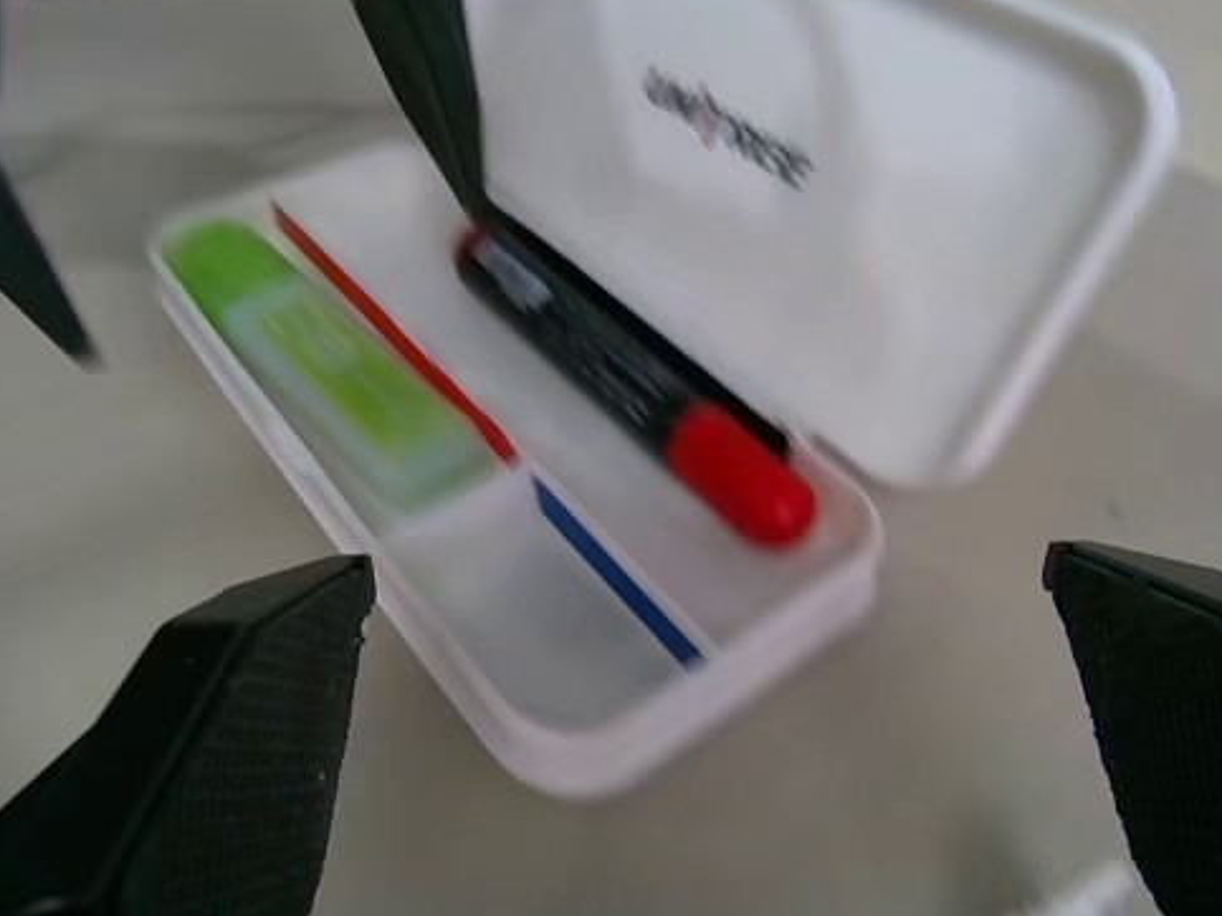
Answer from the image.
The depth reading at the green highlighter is 0.233 metres.
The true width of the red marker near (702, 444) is 0.016 metres.
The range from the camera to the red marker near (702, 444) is 0.216 metres.
